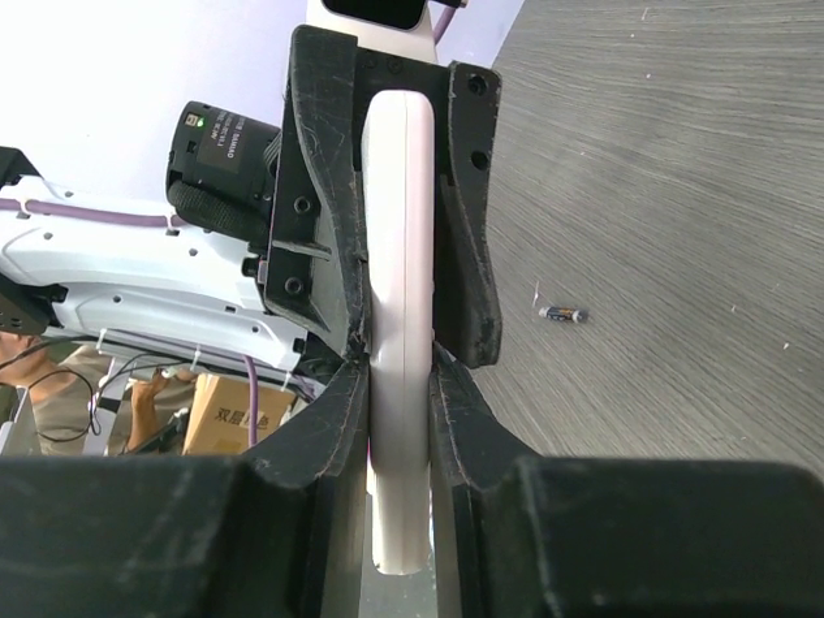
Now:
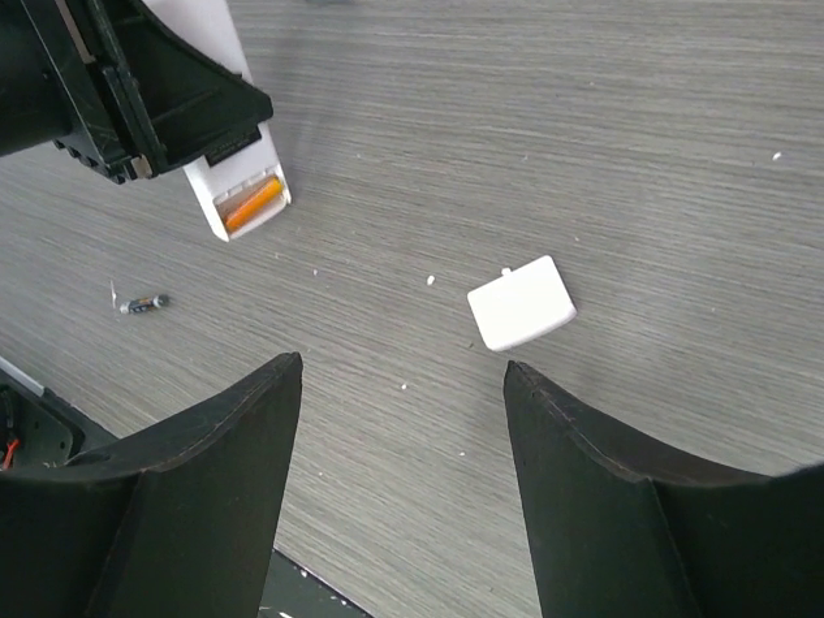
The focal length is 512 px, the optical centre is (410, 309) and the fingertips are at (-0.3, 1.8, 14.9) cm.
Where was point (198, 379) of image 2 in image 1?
[594, 409]
